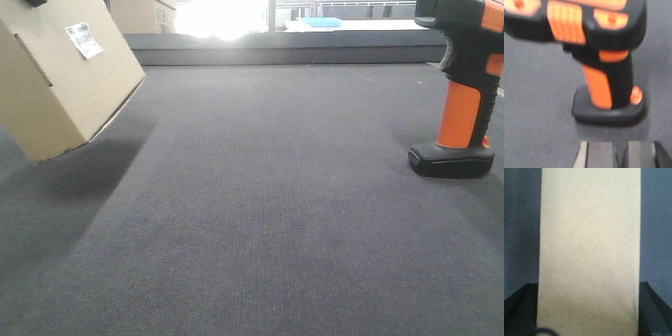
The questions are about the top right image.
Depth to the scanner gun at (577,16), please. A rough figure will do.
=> Its depth is about 0.18 metres.
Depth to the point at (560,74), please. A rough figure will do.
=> Its depth is about 0.38 metres.
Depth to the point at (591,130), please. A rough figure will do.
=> Its depth is about 0.33 metres.
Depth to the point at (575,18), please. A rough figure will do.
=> Its depth is about 0.18 metres.
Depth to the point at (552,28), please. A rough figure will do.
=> Its depth is about 0.18 metres.
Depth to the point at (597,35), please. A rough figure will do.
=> Its depth is about 0.18 metres.
